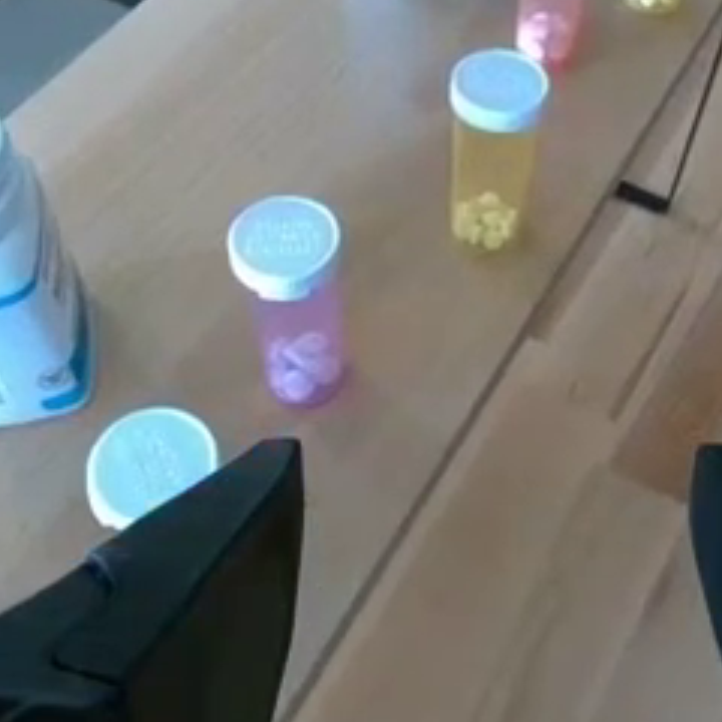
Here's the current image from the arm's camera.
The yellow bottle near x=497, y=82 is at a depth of 0.266 meters.
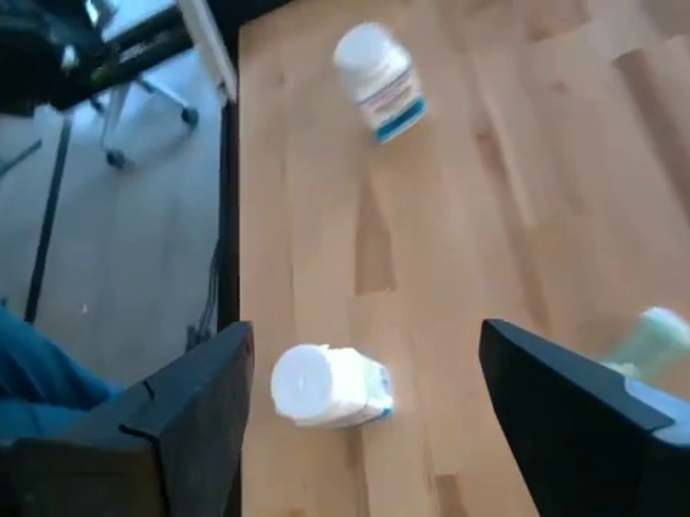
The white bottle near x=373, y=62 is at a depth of 0.315 meters.
